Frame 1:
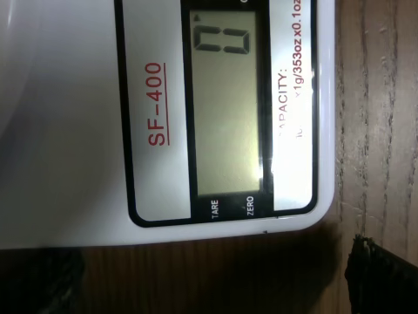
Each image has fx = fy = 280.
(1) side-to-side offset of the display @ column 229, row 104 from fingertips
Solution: For the display @ column 229, row 104: 4 mm to the right.
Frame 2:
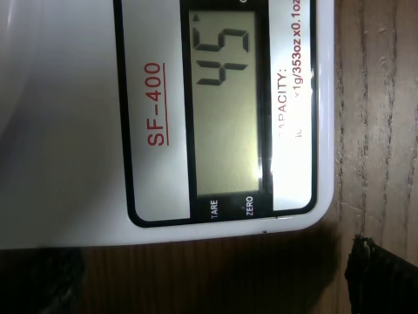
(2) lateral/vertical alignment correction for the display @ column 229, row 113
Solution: Needs 5 mm to the right and 46 mm up to point at the display @ column 229, row 113.
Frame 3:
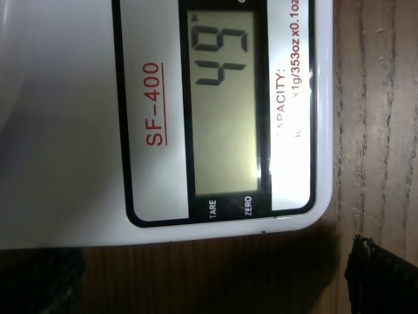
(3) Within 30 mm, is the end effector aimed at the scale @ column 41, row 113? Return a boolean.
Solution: false
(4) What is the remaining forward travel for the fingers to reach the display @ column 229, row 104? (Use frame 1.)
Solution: The display @ column 229, row 104 is 9 mm ahead.
